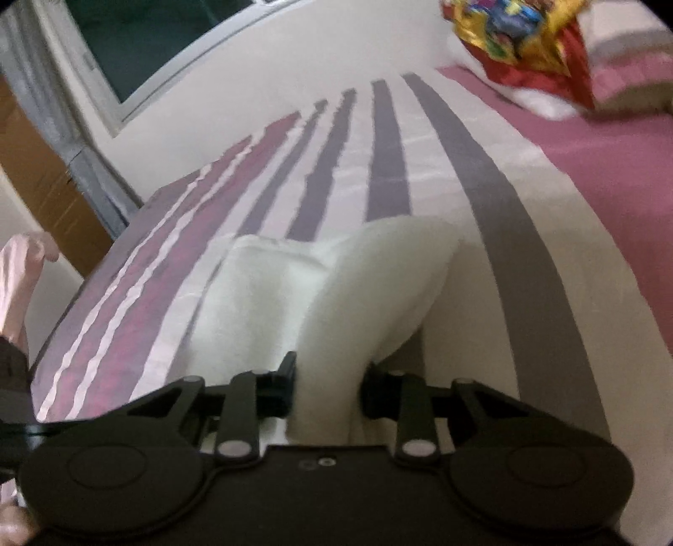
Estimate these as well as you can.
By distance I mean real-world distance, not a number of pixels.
Based on this photo, what's the distance between pixel (333,97) and pixel (579,378)?
Around 1.048 metres.
Need depth of pixel (465,490) from the camera.
It's 0.042 metres away.
please estimate depth for pixel (72,169)
It's about 1.010 metres away.
